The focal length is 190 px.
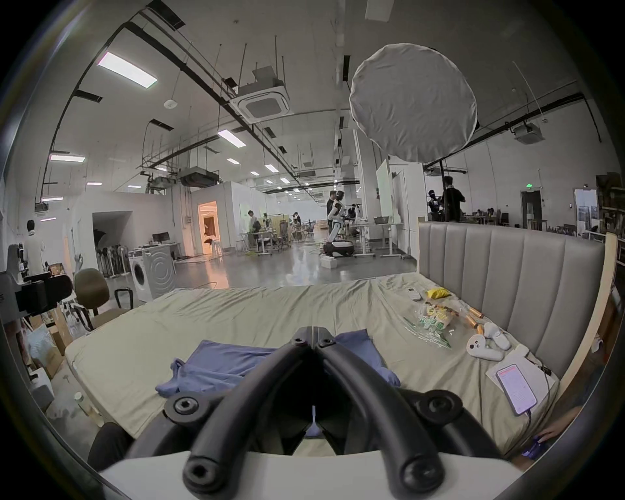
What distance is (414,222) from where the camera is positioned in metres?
2.912

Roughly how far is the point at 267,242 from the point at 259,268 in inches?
95.01

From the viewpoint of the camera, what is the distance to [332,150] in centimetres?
749.1

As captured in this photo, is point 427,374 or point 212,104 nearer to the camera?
point 427,374

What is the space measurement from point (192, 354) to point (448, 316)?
3.016 feet

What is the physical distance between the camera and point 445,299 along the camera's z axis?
686mm

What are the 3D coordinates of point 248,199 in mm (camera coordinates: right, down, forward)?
(-2811, -2237, 7579)

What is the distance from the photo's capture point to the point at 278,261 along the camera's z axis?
4581 mm

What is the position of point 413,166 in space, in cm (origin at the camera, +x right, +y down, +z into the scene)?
(166.0, -137.3, 255.6)

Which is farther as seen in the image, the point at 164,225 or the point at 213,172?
the point at 213,172

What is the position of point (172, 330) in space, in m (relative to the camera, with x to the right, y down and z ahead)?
(-0.663, 0.379, 0.651)

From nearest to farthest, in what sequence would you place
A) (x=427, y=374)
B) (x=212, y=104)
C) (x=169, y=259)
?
1. (x=427, y=374)
2. (x=169, y=259)
3. (x=212, y=104)

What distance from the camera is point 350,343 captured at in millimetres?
533

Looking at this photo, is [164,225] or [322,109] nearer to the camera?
[322,109]

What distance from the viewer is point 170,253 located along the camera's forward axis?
2.402 metres

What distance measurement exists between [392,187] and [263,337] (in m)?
4.035

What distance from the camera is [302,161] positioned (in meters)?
7.630

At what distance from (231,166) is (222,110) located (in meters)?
3.150

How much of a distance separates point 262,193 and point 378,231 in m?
4.929

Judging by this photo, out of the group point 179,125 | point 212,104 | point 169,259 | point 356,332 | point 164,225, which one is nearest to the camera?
point 356,332

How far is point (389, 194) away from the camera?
3810 mm

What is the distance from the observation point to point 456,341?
17.09 inches

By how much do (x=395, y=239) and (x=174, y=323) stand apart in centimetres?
455.4
